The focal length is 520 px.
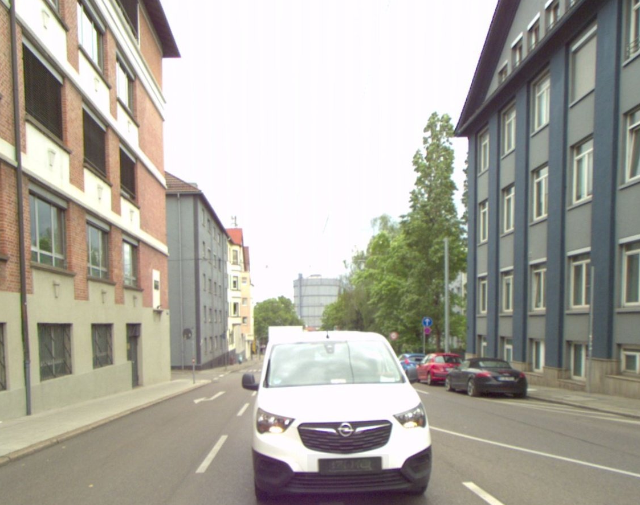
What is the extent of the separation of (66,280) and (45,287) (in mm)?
1490

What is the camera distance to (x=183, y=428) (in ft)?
36.7

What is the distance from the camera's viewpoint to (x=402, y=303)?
4841 cm

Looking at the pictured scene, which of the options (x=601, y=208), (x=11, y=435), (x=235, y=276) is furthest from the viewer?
(x=235, y=276)

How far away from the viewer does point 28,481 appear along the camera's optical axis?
6612 mm

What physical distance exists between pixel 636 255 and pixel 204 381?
2133 centimetres

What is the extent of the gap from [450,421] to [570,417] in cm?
364

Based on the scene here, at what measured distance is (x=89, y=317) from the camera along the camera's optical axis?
16521mm

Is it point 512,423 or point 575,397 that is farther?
point 575,397

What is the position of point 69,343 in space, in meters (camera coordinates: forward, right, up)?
(15.10, -7.70, -2.74)

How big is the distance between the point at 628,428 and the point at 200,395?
48.5 feet

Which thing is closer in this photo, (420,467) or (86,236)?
(420,467)

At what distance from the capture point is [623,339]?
16.7 meters

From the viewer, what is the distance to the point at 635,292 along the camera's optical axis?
685 inches

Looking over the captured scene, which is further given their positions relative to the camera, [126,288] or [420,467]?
[126,288]

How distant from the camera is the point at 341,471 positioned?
4.46 metres

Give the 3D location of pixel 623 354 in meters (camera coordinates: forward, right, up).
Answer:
(16.80, 9.49, -3.32)

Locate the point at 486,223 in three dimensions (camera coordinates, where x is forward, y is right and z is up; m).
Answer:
(29.62, 8.82, 1.29)

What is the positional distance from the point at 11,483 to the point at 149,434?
3902 millimetres

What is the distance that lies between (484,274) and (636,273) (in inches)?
430

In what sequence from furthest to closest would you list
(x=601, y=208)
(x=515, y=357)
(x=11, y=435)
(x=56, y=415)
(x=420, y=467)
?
(x=515, y=357), (x=601, y=208), (x=56, y=415), (x=11, y=435), (x=420, y=467)

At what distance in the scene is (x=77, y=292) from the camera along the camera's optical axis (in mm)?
15799

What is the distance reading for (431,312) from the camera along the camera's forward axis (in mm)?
40078
